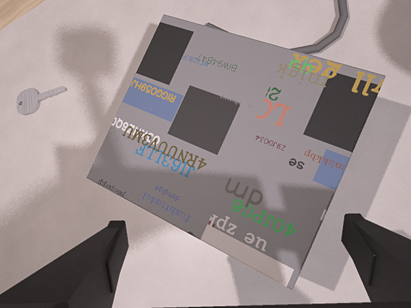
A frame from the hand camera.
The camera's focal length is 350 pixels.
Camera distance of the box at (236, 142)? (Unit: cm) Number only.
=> 19.9
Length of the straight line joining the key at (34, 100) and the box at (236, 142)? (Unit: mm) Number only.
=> 217
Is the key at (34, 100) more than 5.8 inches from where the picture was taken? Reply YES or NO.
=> YES
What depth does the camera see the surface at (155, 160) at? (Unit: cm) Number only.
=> 21.3
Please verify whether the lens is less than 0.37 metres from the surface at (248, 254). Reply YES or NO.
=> YES
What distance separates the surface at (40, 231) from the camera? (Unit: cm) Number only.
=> 29.3
